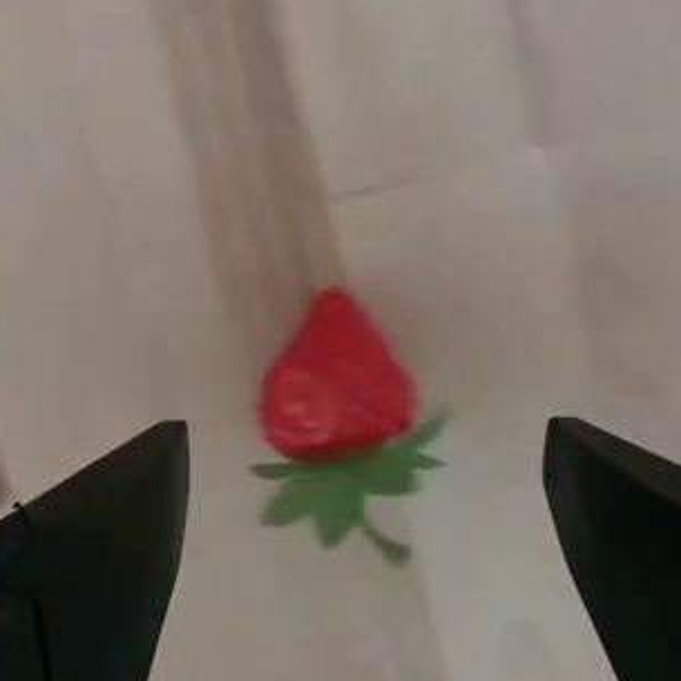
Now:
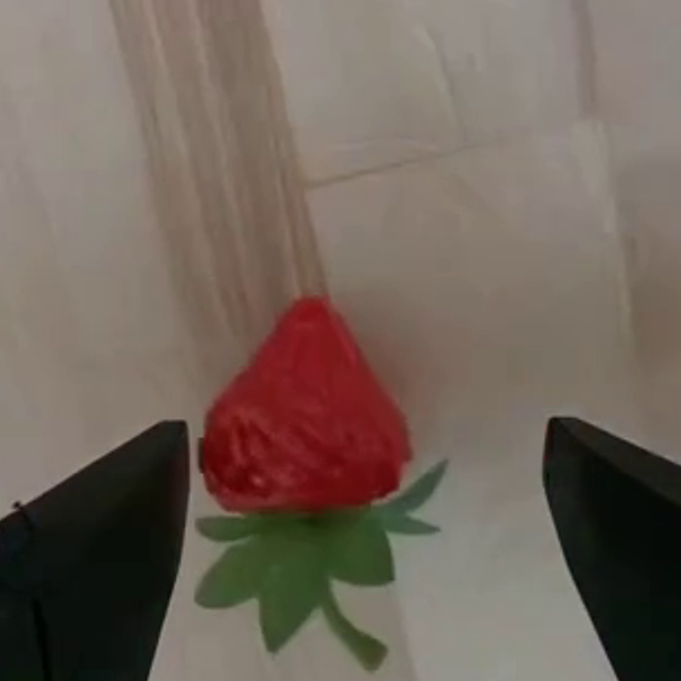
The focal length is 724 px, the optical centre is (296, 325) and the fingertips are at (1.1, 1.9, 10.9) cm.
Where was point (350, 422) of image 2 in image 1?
[377, 377]
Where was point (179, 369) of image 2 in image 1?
[229, 348]
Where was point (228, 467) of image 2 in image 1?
[286, 416]
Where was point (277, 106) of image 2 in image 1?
[304, 138]
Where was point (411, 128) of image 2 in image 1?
[408, 152]
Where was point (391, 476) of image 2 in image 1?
[405, 420]
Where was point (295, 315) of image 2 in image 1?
[324, 301]
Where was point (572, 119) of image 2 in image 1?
[525, 145]
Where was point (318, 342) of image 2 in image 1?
[346, 320]
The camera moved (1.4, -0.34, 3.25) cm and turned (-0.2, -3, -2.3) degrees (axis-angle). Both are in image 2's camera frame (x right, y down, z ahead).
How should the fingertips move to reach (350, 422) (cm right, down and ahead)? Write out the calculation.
Match in image 1: (377, 377)
Lens distortion: small
Corrected for the turn = (377, 377) rotated by (0.2, 3, 2.3) degrees = (413, 379)
Shift in x = 413 - 350 = 63 px
Pixels from centre = 413 - 296 = 117 px
Depth = (focal length * move right - pixels from centre * move ahead) / shift = (724 * 1.4 - 117 * 3.25) / 63 = (1013.6 - 380.25) / 63 = 633.35 / 63 = 10.1 cm
Right of the camera = (x - centre x) * depth / focal length = (350 - 296) * 10.1 / 724 = 0.8 cm
Down from the camera = (y - centre y) * depth / focal length = (422 - 325) * 10.1 / 724 = 1.4 cm
Offset = (right, down, depth) - fingertips = (0.8, 1.4, 10.1) - (1.1, 1.9, 10.9) = (-0.3, -0.5, -0.8) cm
Between the fingers? yes
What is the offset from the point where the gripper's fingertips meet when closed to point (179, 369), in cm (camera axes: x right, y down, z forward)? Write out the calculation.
Match in image 1: (229, 348)
Lens distortion: small
Corrected for the turn = (229, 348) rotated by (0.2, 3, 2.3) degrees = (266, 343)
Shift in x = 266 - 179 = 87 px
Pixels from centre = 266 - 296 = -30 px
Depth = (focal length * move right - pixels from centre * move ahead) / shift = (724 * 1.4 - (-30) * 3.25) / 87 = (1013.6 - (-97.5)) / 87 = 1111.1 / 87 = 12.8 cm
Right of the camera = (x - centre x) * depth / focal length = (179 - 296) * 12.8 / 724 = -2.1 cm
Down from the camera = (y - centre y) * depth / focal length = (369 - 325) * 12.8 / 724 = 0.8 cm
Offset = (right, down, depth) - fingertips = (-2.1, 0.8, 12.8) - (1.1, 1.9, 10.9) = (-3.2, -1.1, 1.9) cm
Between the fingers? no
